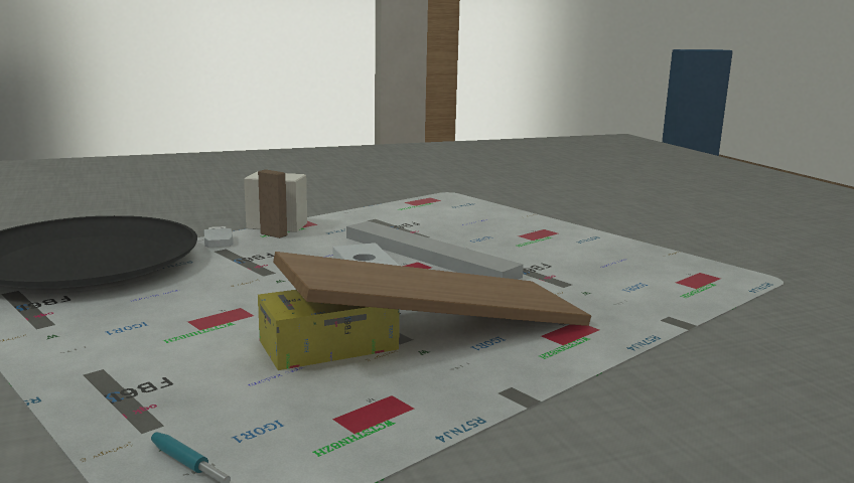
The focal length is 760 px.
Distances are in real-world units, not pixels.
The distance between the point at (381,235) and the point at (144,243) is 0.195 meters.
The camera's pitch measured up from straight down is 73°.
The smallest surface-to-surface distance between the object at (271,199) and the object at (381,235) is 0.052 meters.
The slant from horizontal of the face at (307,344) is 90°.
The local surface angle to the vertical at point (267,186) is 0°.
